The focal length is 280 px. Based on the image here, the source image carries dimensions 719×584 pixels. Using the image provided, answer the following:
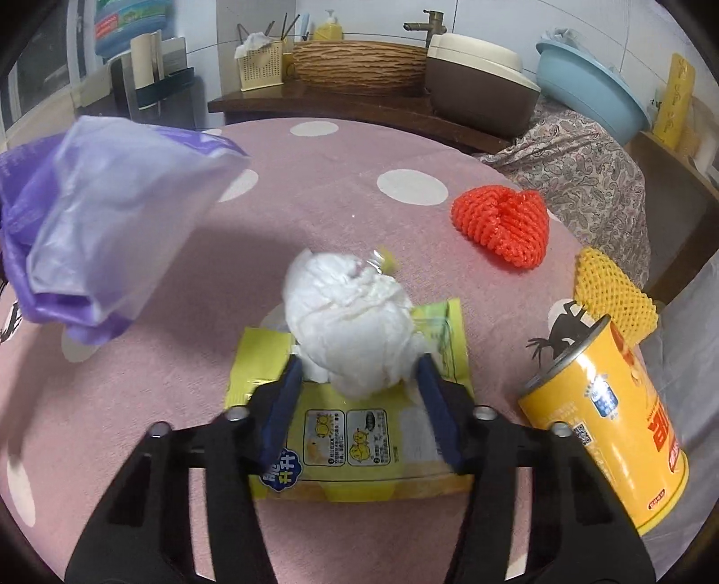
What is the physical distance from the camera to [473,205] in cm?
18.4

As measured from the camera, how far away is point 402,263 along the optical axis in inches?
7.42

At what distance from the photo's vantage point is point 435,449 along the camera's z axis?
11.4cm

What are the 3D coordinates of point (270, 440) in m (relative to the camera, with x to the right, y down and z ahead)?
(-0.026, 0.043, 0.067)

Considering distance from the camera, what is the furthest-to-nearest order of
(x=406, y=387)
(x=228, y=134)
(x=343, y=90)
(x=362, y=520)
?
1. (x=343, y=90)
2. (x=228, y=134)
3. (x=406, y=387)
4. (x=362, y=520)

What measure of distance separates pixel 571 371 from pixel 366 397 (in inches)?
3.76

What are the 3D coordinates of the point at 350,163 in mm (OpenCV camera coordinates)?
(-11, -135, 277)

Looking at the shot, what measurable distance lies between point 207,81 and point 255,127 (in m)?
0.55

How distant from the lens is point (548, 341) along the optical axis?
0.16 metres

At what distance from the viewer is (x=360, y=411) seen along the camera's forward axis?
0.12 meters

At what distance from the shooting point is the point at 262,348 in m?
0.14

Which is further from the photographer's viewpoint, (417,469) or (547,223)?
(547,223)

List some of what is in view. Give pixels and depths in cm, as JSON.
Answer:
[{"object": "flat yellow snack wrapper", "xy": [359, 431], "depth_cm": 11.8}, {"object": "crumpled white tissue wad", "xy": [352, 324], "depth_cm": 11.0}]

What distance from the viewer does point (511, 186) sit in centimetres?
28.2

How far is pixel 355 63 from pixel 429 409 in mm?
637

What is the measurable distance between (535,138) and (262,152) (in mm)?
487

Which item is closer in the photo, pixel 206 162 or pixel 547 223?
pixel 206 162

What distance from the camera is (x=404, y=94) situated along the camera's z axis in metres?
0.54
